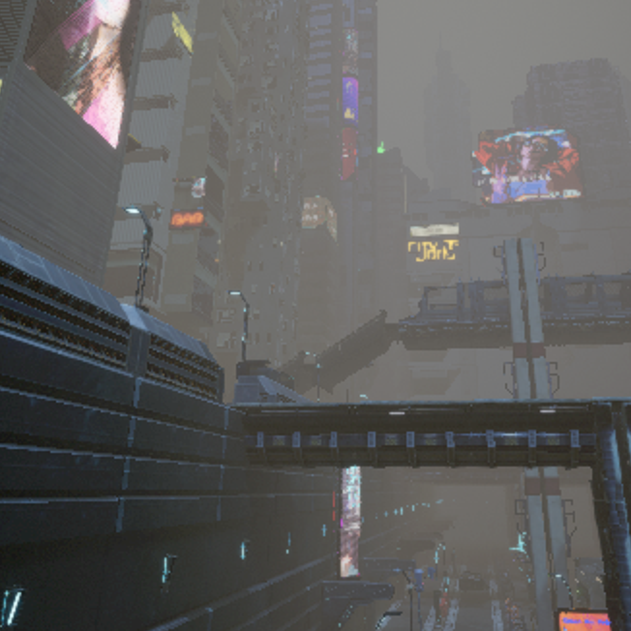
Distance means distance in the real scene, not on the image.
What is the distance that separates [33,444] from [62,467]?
86 cm

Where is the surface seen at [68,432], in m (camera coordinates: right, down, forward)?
(-5.06, 2.30, 13.55)

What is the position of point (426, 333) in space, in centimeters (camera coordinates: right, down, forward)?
(866, 110, 4764)

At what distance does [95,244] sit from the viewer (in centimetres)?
3369

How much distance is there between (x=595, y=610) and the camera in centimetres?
2618

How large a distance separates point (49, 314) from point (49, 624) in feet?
20.0

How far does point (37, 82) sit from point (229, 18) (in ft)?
150

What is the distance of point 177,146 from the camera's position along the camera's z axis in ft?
202

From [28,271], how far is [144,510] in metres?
6.86

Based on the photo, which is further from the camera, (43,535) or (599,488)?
(599,488)

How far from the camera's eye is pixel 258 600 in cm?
2445

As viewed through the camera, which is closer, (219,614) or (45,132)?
(219,614)

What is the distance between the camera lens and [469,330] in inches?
1840

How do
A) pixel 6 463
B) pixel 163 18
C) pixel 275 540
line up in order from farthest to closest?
pixel 163 18 → pixel 275 540 → pixel 6 463

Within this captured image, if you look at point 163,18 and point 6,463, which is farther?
point 163,18

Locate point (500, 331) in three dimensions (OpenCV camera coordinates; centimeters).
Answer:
(1399, 95, 4630)

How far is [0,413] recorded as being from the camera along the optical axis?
1169 centimetres

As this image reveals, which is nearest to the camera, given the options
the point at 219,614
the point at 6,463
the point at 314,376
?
the point at 6,463

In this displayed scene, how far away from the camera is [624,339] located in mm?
46781

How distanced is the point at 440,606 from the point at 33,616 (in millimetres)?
45520

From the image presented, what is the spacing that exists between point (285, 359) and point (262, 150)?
26357mm

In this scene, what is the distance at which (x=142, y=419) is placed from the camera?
54.0 feet

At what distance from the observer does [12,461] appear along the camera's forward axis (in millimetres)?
11994
